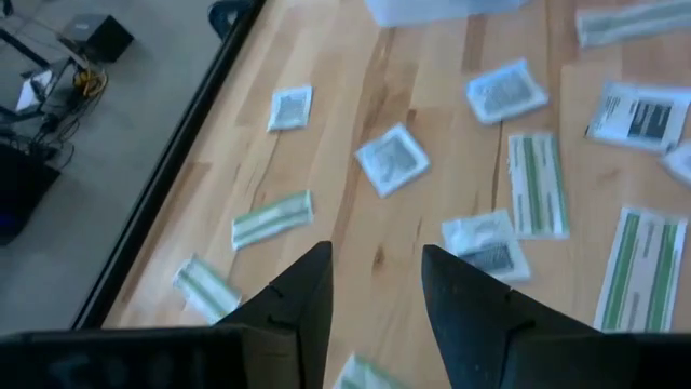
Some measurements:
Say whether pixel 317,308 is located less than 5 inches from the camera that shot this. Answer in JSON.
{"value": true}

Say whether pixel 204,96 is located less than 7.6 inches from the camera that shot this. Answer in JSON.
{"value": false}

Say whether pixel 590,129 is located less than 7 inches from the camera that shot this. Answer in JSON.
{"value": false}

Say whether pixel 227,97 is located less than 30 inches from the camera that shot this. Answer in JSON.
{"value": true}

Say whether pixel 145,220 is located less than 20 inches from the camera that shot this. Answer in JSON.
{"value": true}

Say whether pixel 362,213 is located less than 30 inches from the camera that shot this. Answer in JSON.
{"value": true}

